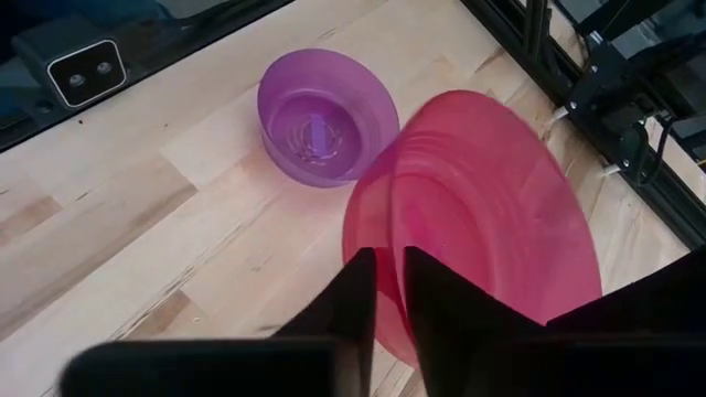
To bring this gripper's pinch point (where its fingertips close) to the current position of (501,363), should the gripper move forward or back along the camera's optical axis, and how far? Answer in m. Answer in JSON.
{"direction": "back", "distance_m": 0.060}

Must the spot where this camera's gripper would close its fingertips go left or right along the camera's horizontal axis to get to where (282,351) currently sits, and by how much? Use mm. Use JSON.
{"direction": "left", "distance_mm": 18}

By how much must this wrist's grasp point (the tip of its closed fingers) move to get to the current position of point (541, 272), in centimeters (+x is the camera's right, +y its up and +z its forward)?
(8.9, -2.1, 8.6)

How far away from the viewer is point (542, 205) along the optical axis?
0.659 feet

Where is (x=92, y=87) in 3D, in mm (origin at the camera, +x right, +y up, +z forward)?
(-183, 77, 243)

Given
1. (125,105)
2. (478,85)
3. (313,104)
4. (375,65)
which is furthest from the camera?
(478,85)

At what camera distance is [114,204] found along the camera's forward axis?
0.246 metres

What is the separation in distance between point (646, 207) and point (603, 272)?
0.164 metres

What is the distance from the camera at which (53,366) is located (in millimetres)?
209

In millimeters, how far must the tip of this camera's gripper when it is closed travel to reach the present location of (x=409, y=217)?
66

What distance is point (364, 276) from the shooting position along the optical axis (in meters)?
0.083

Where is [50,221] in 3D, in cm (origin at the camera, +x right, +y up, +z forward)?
(-20.0, -1.4, 22.9)

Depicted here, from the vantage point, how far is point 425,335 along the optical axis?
0.270 ft

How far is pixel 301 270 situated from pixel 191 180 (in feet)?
0.359

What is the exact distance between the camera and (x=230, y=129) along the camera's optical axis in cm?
29.8

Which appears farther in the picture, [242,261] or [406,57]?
[406,57]

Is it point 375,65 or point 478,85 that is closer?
point 375,65

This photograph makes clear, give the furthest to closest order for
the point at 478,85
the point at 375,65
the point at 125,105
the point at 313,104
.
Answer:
the point at 478,85, the point at 375,65, the point at 313,104, the point at 125,105

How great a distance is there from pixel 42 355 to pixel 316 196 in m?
0.203

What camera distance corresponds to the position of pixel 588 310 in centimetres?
14.5

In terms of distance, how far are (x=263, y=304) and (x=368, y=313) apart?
0.217m

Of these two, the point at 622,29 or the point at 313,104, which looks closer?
the point at 313,104

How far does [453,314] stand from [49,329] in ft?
0.846

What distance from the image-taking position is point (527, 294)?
0.191 meters

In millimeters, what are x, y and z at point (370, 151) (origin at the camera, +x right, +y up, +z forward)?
(10, 44, 329)

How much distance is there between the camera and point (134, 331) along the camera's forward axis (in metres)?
0.229

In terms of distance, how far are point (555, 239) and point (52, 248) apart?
0.306m
